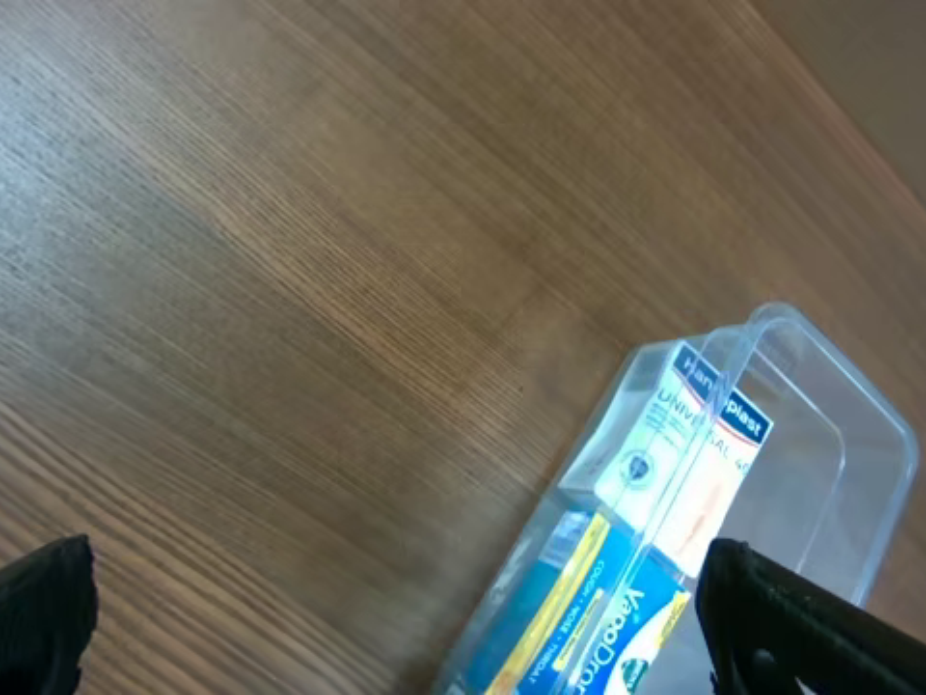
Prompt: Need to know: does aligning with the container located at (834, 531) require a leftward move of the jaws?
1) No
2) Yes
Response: 1) No

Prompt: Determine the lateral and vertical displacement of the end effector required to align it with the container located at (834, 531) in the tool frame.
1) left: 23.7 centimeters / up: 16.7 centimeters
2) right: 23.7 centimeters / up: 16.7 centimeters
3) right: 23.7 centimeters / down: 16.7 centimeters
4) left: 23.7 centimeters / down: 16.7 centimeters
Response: 3) right: 23.7 centimeters / down: 16.7 centimeters

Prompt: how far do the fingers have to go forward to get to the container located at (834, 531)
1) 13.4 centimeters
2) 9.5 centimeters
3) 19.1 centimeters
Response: 3) 19.1 centimeters

